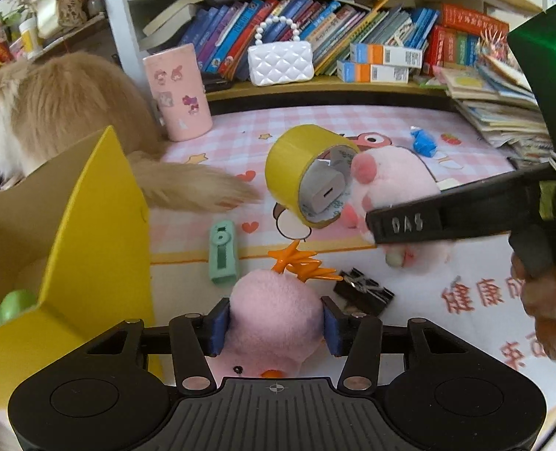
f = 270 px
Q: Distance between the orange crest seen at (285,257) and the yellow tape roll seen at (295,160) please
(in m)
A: 0.086 m.
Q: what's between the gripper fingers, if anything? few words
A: a pink plastic-wrapped object
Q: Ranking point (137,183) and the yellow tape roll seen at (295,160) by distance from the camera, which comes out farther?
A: Point (137,183).
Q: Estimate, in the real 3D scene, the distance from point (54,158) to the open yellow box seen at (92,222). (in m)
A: 0.150 m.
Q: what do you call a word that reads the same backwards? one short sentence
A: It's called a palindrome.
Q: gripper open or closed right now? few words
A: partly open, not fully closed
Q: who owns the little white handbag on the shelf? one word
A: Unknown
